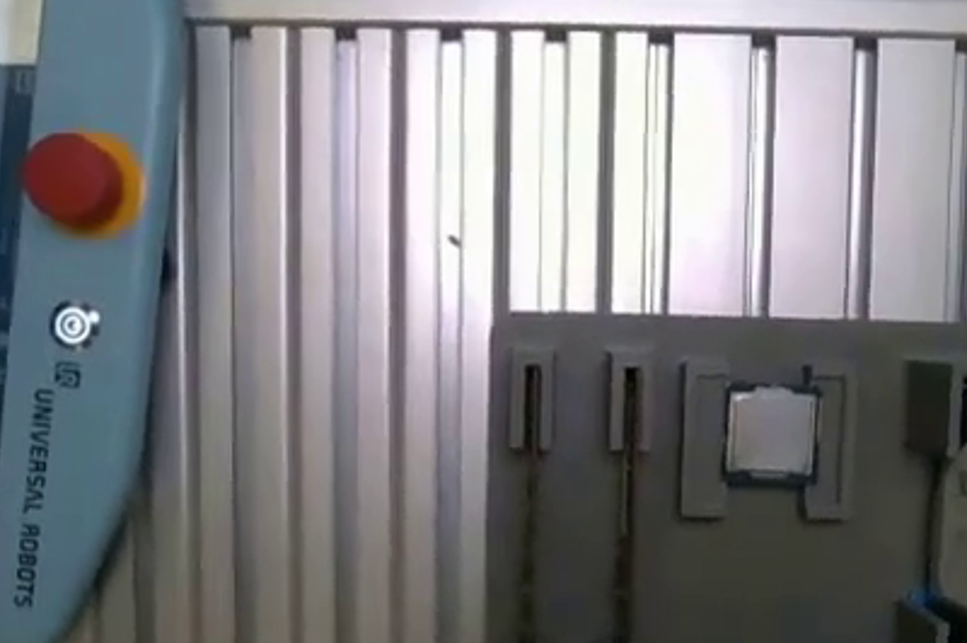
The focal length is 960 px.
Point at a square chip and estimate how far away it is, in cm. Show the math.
Position in the image: (772, 433)
Edges: (769, 478), (773, 387)
Apparent size = sqrt((773 - 769)^2 + (478 - 387)^2) = 91 px
Real size: about 3.4 cm
Depth = focal length * real size / apparent size = 960 * 3.4 / 91 = 35.9 cm
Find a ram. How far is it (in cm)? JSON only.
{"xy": [624, 535], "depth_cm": 36.5}
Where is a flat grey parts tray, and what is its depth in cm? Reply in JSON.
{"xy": [740, 595], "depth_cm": 37.1}
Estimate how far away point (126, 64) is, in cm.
32.9
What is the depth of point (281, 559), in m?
0.376
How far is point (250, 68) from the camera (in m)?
0.363
